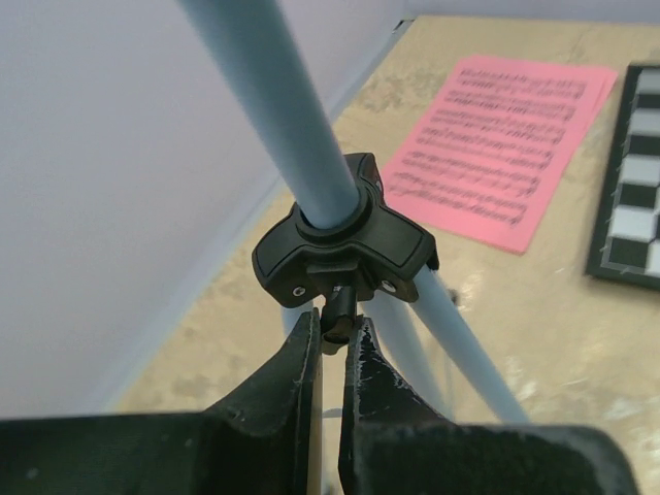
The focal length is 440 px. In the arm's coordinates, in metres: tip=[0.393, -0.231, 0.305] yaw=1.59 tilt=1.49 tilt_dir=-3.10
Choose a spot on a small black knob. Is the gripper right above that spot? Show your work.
Small black knob: pixel (337, 315)
Where the gripper would land: (337, 324)
Error right in the image ≈ 0.004 m
Error up in the image ≈ -0.004 m
Image right, in the arm's axes = (cos(yaw), sin(yaw)) = (cos(1.59), sin(1.59)) = (-0.019, 1.000)
Image up, in the arm's axes = (-sin(yaw), cos(yaw)) = (-1.000, -0.019)
Move = error right × image right + error up × image up = 0.004 × (-0.019, 1.000) + (-0.004) × (-1.000, -0.019) = (0.004, 0.004) m
New position = tip + move = (0.393, -0.231) + (0.004, 0.004) = (0.397, -0.227) m
Length of the move = √(0.004² + 0.004²) = 0.006 m
Lined up (within 0.02 m)? 0.006 < 0.02, so yes
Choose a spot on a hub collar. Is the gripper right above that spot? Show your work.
Hub collar: pixel (345, 248)
Where the gripper would land: (337, 324)
Error right in the image ≈ 0.008 m
Error up in the image ≈ 0.016 m
Image right, in the arm's axes = (cos(yaw), sin(yaw)) = (cos(1.59), sin(1.59)) = (-0.019, 1.000)
Image up, in the arm's axes = (-sin(yaw), cos(yaw)) = (-1.000, -0.019)
Move = error right × image right + error up × image up = 0.008 × (-0.019, 1.000) + 0.016 × (-1.000, -0.019) = (-0.016, 0.008) m
New position = tip + move = (0.393, -0.231) + (-0.016, 0.008) = (0.377, -0.223) m
Length of the move = √((-0.016)² + 0.008²) = 0.018 m
Lined up (within 0.02 m)? 0.018 < 0.02, so yes
